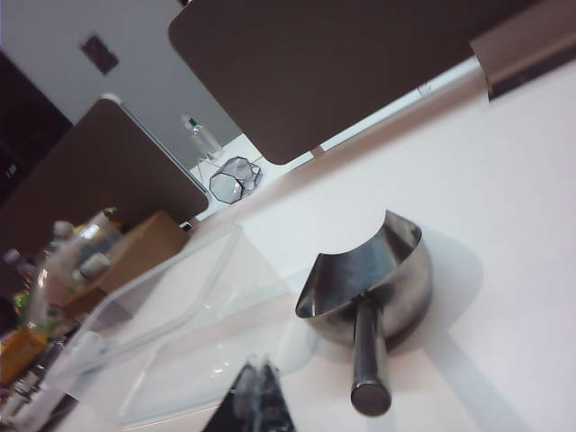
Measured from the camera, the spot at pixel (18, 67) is 2421mm away.
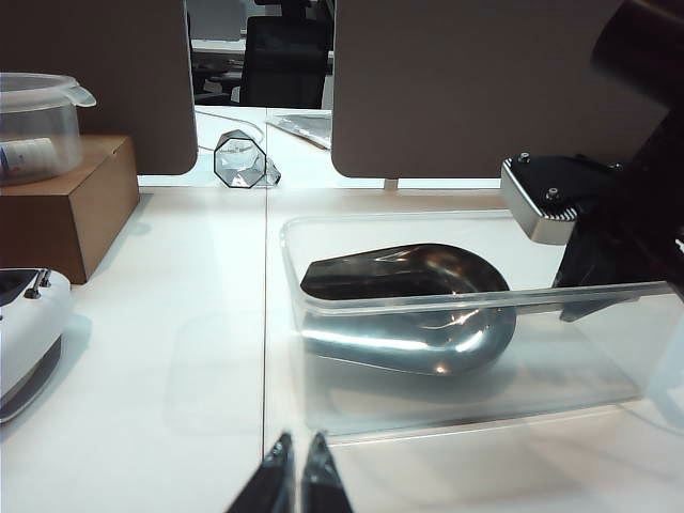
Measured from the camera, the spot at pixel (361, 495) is 281mm away.
